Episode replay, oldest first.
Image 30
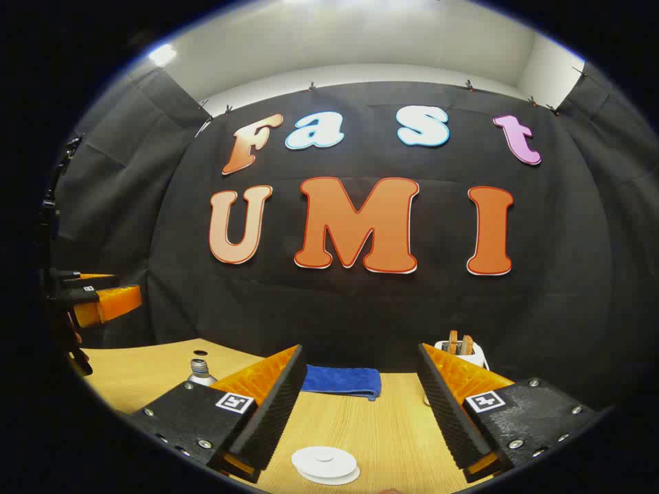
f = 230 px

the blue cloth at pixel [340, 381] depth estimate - 0.50m.
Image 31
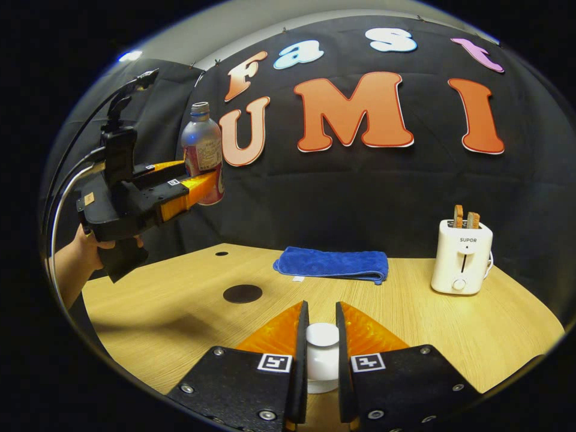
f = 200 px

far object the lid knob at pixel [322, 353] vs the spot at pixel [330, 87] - The spot at pixel [330, 87].
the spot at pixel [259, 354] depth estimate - 0.07m.
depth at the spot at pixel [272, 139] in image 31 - 0.62m.
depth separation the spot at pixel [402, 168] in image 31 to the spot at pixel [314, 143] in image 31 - 0.11m.
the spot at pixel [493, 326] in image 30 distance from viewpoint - 0.46m.
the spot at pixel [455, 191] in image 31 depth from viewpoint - 0.36m.
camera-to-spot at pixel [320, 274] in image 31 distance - 0.48m.
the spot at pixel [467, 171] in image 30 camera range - 0.54m.
